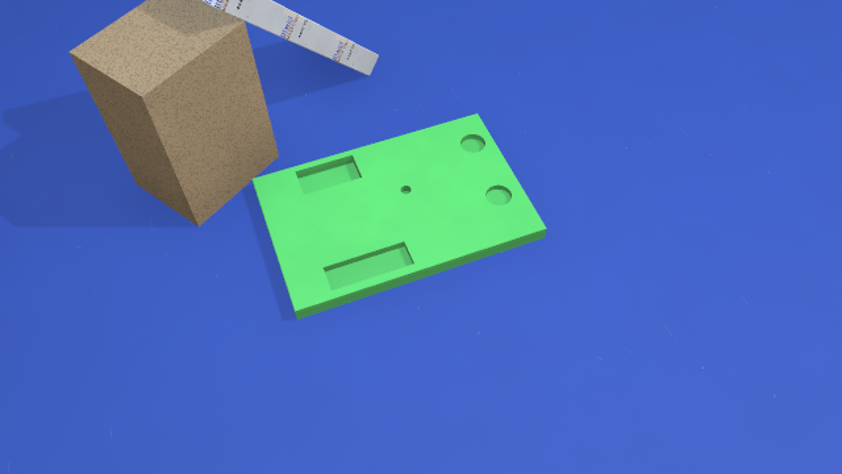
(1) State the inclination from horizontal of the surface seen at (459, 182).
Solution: 0°
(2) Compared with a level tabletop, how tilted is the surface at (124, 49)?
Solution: 0°
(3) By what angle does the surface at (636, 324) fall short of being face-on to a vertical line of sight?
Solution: 0°
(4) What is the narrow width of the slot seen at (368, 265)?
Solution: 2 cm
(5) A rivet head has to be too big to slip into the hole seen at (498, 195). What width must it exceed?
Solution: 2 cm
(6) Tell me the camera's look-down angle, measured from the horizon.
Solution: 54°
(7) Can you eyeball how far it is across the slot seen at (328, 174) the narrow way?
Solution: 2 cm
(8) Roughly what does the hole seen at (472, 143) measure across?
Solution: 2 cm
